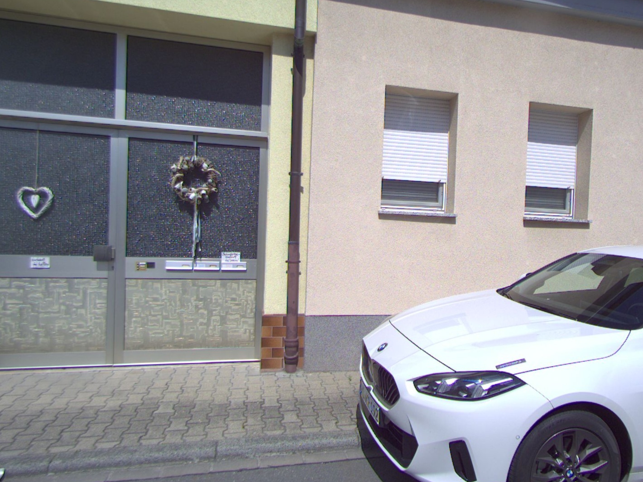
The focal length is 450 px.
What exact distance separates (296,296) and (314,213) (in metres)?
0.84

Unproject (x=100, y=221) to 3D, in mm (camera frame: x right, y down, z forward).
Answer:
(-2139, -177, 4593)

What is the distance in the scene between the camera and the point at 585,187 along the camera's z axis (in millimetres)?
4998

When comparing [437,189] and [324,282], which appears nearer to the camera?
[324,282]

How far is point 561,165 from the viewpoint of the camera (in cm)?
526

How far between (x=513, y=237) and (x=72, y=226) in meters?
4.63

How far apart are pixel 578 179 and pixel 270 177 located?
3.64 m

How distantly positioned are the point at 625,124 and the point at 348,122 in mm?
3432

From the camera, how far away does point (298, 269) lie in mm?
4633

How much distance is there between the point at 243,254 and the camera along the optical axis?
483cm

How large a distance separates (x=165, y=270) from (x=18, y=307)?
1.33 metres

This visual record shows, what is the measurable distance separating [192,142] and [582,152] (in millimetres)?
4459

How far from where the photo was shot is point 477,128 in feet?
15.6

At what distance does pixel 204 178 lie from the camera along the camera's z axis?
4.68 m

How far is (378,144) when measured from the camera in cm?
488

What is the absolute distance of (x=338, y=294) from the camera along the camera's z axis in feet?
15.2

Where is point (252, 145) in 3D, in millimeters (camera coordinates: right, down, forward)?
(-704, -951, 4729)

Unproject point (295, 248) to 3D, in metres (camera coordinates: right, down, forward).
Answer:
(-0.26, 0.07, 4.63)

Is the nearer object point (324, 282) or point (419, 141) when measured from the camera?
point (324, 282)

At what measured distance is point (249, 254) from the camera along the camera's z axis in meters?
4.84

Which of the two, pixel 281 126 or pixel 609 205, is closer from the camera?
pixel 281 126
